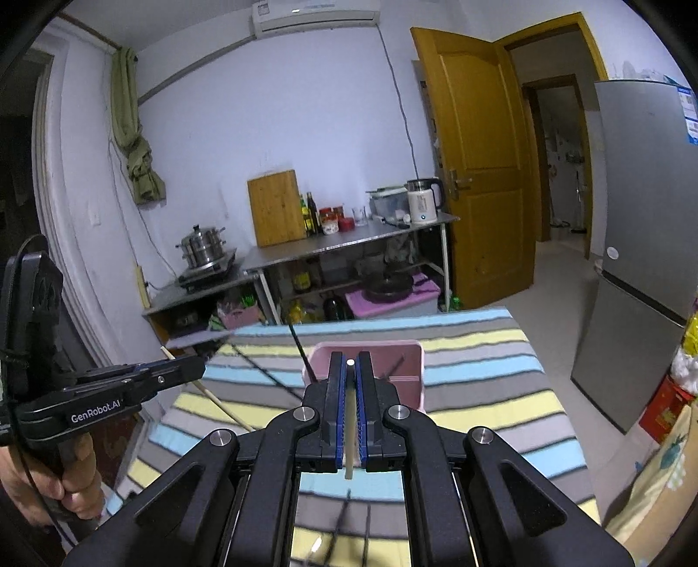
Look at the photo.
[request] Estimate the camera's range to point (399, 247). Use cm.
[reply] 169.8 centimeters
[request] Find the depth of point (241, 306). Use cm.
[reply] 132.2 centimeters
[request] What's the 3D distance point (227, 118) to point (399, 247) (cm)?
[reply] 141.5 centimeters
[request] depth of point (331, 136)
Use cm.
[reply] 148.8 centimeters
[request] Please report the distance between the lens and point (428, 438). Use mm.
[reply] 65 millimeters
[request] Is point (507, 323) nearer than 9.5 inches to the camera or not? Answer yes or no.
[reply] No
